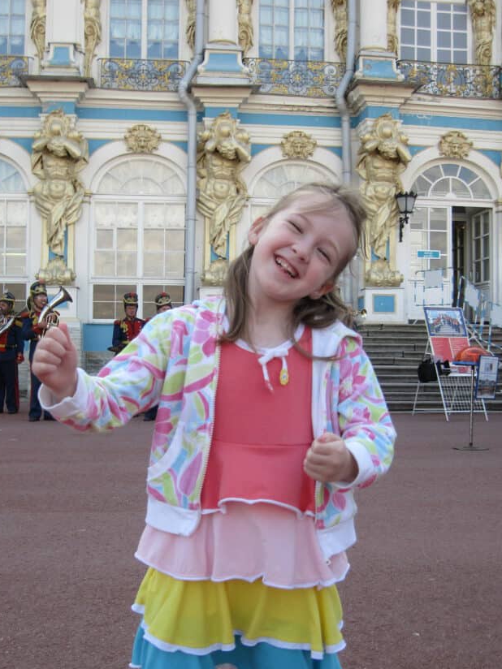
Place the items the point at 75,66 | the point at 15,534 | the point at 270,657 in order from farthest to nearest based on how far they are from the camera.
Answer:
the point at 75,66 > the point at 15,534 > the point at 270,657

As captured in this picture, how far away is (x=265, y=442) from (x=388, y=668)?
5.15 feet

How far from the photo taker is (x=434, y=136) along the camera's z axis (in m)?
19.2

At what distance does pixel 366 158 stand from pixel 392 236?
1842 millimetres

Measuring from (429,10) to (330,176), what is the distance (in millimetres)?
5039

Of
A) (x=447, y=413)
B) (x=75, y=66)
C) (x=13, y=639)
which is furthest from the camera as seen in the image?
(x=75, y=66)

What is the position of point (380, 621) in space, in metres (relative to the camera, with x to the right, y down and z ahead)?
(0.55, 1.21, 3.38)

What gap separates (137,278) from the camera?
18.8m

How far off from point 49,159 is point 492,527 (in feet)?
48.5

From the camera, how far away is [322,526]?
1767 millimetres

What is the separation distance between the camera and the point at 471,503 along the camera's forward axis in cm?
599

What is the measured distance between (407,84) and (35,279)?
9337mm

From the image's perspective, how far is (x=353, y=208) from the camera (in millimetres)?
1894

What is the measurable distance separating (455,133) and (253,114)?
15.6 ft

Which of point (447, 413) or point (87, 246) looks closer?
point (447, 413)

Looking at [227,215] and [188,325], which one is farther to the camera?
[227,215]

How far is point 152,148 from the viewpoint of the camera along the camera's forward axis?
729 inches

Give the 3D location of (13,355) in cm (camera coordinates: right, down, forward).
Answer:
(-384, 34, 1313)

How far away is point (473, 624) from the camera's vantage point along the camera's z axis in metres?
3.36

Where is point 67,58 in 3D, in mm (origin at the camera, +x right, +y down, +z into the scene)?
(-4013, -6054, 18046)

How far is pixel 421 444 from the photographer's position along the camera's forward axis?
9.54 m

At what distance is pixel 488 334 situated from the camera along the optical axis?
1743 centimetres

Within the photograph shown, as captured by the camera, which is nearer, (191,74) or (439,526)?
(439,526)
